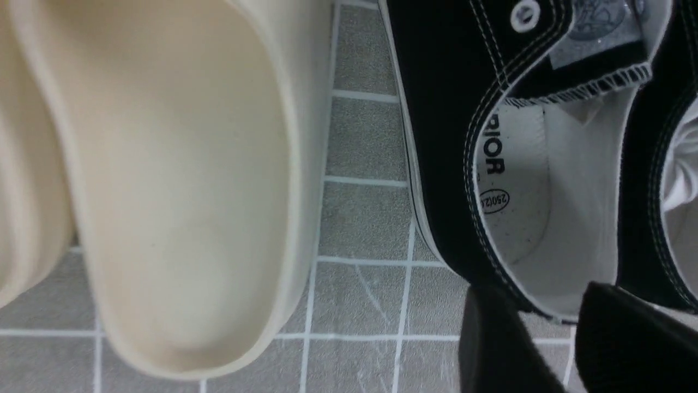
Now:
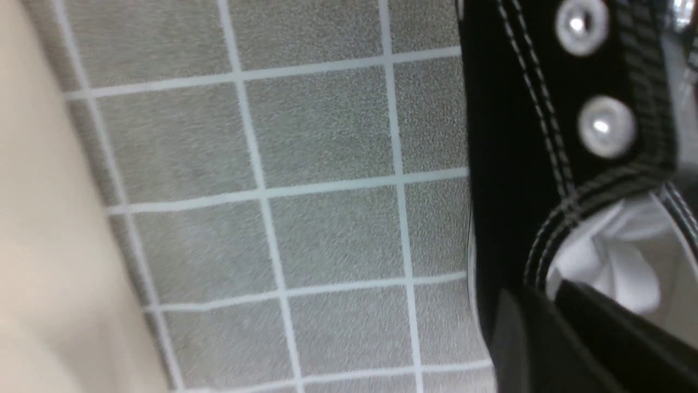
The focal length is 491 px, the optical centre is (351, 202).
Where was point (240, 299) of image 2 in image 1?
[388, 180]
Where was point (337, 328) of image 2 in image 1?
hidden
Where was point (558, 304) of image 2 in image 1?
on the gripper
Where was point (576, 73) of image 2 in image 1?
out of view
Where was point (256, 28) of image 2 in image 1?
out of view
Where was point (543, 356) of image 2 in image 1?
on the gripper
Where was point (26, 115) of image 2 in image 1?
out of view
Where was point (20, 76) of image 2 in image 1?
out of view
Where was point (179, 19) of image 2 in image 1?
out of view
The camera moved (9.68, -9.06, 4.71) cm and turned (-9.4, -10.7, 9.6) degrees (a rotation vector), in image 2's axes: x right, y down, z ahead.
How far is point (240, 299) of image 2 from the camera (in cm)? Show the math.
In image 1: (388, 180)
Lens distortion: small
Without the rotation = (388, 180) rotated by (9.4, 10.7, -9.6) degrees = (473, 82)
Parallax in x = 473 - 240 = 233 px
Pixels from centre = 473 - 351 = 122 px
Depth = (focal length * move right - pixels from centre * move ahead) / parallax = (491 * 9.68 - 122 * 4.71) / 233 = (4752.88 - 574.62) / 233 = 4178.26 / 233 = 17.9 cm
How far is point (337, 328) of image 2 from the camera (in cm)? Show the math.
In image 1: hidden, so can't triangulate
Depth by eye: about 18.5 cm
